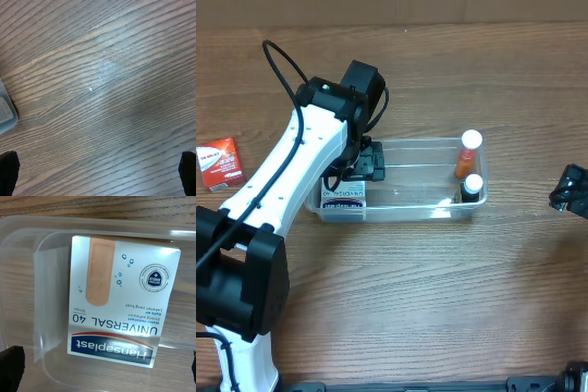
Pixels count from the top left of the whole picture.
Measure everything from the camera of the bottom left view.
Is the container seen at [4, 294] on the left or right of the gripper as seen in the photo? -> left
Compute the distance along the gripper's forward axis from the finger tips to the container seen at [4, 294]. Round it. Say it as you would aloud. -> four inches
